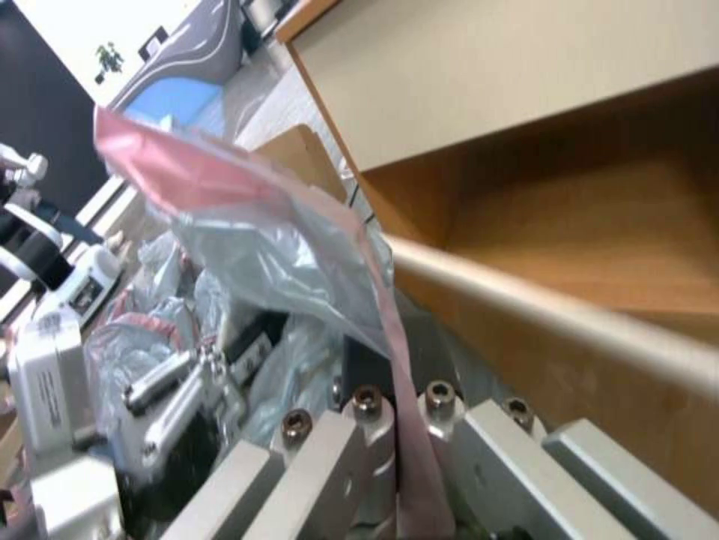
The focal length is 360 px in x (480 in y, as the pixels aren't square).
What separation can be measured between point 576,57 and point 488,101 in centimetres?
7.8

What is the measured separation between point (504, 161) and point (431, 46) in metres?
0.38

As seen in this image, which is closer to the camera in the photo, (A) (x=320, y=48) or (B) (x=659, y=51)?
(B) (x=659, y=51)

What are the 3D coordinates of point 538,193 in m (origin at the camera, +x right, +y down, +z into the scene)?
(0.285, -0.095, 0.586)

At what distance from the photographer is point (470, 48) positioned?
0.33 meters

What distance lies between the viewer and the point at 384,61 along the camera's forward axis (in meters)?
0.37

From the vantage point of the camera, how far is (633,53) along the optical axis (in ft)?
0.91

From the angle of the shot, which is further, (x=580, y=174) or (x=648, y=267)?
(x=580, y=174)

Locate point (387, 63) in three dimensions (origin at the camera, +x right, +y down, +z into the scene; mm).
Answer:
(28, -160, 375)

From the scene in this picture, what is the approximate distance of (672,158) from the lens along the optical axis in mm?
484

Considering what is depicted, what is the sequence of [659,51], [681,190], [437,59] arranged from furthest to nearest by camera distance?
[681,190]
[437,59]
[659,51]

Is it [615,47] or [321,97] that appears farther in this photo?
[321,97]

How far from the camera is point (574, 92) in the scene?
1.029ft

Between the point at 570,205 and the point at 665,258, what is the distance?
14.0 centimetres

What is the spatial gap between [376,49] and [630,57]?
21.7 centimetres

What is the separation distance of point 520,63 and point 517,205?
1.012ft

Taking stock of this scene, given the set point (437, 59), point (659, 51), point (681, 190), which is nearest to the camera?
point (659, 51)

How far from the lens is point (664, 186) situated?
1.536 ft

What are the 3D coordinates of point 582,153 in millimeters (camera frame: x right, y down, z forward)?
(352, -141, 577)

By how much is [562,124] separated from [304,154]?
0.65 m

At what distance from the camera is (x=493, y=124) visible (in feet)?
1.20

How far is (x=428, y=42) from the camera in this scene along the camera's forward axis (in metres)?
0.34

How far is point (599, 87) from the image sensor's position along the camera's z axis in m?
0.30
